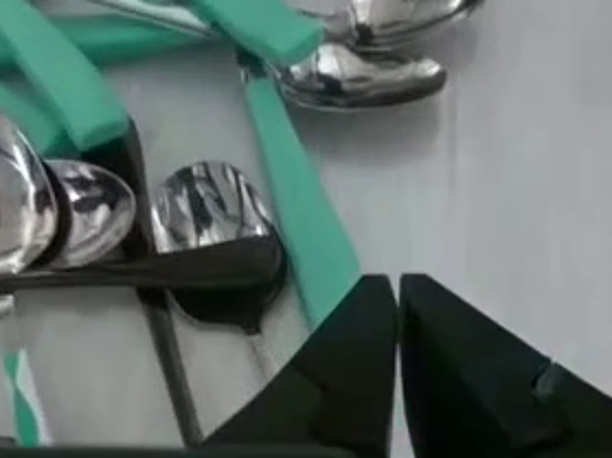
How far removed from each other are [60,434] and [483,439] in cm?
16.0

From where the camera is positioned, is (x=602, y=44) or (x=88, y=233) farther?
(x=602, y=44)

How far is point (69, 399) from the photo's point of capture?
20.5 centimetres

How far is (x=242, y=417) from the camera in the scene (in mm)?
65

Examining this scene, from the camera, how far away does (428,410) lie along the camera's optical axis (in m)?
0.088

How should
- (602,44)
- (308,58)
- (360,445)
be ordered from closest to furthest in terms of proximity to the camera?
(360,445) < (308,58) < (602,44)

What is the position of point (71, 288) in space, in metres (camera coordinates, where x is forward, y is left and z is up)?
(0.212, 0.069, -0.017)

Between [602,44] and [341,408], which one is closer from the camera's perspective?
[341,408]

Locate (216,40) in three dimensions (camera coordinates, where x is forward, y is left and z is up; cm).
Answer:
(25.6, 3.3, 6.9)

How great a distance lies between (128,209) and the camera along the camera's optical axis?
0.217 m

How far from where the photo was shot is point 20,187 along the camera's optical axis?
0.216m

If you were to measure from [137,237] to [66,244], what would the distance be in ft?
0.071

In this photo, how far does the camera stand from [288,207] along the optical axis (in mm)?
219

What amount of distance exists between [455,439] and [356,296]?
0.024 meters

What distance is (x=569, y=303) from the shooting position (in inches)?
8.31

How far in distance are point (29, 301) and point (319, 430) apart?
0.177m

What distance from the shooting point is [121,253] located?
0.219 meters

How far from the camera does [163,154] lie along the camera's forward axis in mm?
241

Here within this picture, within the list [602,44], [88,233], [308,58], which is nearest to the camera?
[88,233]

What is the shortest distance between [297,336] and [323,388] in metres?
0.137

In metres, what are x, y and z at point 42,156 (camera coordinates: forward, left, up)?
(0.229, 0.085, 0.023)

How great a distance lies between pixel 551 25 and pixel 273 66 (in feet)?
0.356

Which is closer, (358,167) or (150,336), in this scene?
(150,336)
